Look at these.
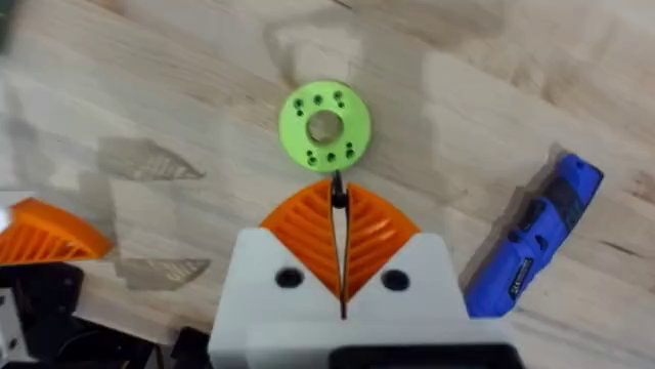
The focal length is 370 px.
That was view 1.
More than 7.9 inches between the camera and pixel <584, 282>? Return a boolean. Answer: true
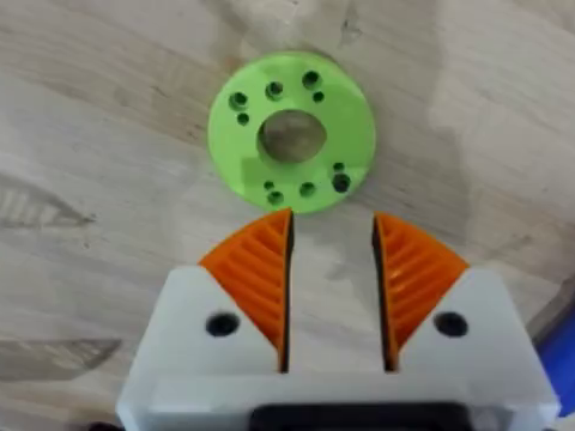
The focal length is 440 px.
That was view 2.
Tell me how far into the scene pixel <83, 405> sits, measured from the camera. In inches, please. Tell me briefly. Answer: 14.7 inches, roughly.
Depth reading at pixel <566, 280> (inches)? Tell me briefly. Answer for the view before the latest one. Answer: Around 17.1 inches.
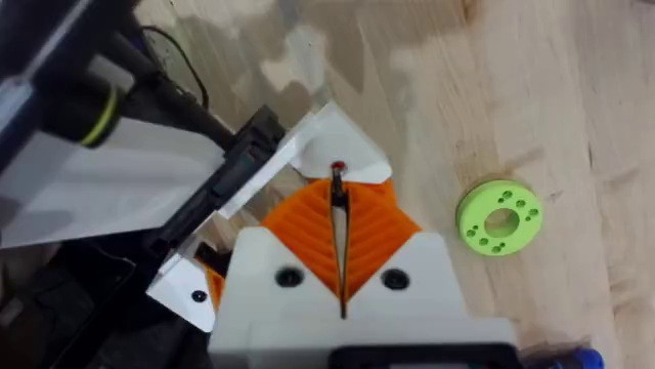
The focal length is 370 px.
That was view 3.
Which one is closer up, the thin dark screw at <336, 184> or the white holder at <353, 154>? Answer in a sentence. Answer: The thin dark screw is the nearer one.
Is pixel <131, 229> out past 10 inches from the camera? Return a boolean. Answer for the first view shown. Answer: true
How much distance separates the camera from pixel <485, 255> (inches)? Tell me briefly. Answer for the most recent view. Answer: Close to 17.6 inches.
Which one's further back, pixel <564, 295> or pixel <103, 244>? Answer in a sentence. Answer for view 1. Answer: I'd go with pixel <564, 295>.
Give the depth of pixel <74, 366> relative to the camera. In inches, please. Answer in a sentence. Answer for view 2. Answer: The depth is 13.8 inches.
